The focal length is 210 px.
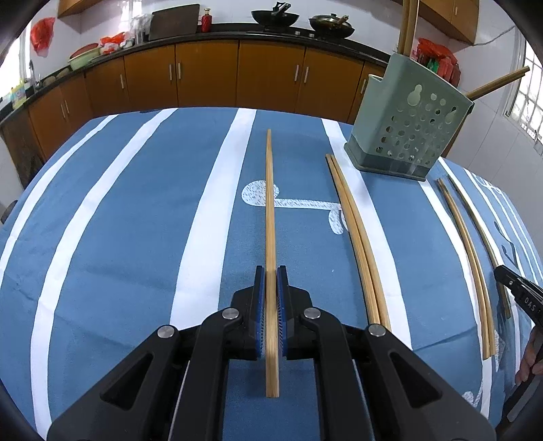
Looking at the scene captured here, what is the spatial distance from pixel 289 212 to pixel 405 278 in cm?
11.3

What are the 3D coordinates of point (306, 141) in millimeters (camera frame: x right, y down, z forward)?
(45, -100, 252)

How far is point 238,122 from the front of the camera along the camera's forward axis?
0.869 ft

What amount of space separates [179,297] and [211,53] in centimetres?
131.0

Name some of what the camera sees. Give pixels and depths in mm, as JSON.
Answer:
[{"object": "green perforated holder", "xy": [407, 126], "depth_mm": 178}, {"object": "long bamboo chopstick", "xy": [270, 204], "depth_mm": 165}, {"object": "blue striped cloth", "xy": [119, 237], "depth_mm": 133}]

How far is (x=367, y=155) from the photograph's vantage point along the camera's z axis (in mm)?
216

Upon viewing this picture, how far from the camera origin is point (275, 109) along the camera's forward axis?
4.036 ft

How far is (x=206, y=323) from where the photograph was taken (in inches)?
2.67

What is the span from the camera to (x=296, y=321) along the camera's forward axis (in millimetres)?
73

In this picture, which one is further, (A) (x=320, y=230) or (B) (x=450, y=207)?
(B) (x=450, y=207)

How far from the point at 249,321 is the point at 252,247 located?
0.250 ft

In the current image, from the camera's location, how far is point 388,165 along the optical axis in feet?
0.739

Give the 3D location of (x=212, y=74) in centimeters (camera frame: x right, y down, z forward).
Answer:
(-35.1, -87.8, 100.4)

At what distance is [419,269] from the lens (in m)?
0.148

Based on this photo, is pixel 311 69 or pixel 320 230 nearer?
pixel 320 230

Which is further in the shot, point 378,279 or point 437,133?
point 437,133

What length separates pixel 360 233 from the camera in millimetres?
159

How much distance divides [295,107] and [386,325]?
137.5 cm
